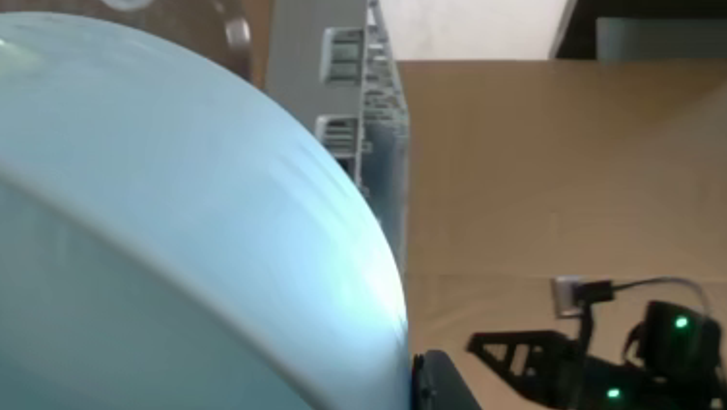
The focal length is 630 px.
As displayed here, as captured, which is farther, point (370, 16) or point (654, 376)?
point (370, 16)

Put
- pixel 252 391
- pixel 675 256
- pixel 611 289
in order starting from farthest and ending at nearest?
pixel 675 256, pixel 611 289, pixel 252 391

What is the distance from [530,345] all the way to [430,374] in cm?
54.5

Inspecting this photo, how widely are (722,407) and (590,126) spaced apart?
2.087ft

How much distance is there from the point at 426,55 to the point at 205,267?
112.9 cm

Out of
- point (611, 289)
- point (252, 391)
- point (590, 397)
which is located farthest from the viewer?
point (611, 289)

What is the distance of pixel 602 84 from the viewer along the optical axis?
1110 mm

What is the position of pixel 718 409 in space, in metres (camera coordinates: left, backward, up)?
(-0.322, -0.564, -0.185)

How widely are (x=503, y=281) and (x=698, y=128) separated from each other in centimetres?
44.0

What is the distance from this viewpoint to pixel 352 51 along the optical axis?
627mm

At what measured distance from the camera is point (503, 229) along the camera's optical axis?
1.120 metres

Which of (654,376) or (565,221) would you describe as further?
(565,221)

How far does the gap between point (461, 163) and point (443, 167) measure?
0.107ft

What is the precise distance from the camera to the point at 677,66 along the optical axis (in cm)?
109.4

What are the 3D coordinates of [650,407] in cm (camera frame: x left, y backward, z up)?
(-26.3, -57.3, -18.5)

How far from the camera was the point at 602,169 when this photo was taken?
109.5 centimetres

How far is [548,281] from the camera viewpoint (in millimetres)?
1096

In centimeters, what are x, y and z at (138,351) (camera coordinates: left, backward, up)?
(4.6, -13.3, -3.0)

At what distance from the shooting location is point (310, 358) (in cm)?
6.6

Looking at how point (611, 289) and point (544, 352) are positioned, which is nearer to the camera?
point (544, 352)

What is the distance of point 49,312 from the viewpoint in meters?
0.131

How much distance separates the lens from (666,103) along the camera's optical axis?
3.570 ft

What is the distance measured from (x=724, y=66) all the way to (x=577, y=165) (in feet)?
1.055
